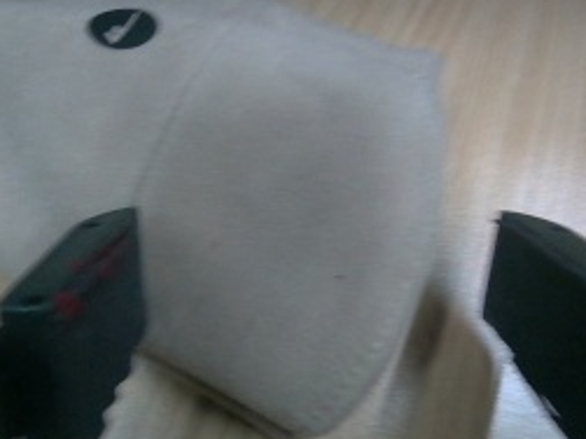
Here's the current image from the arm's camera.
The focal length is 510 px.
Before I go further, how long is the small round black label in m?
0.013 m
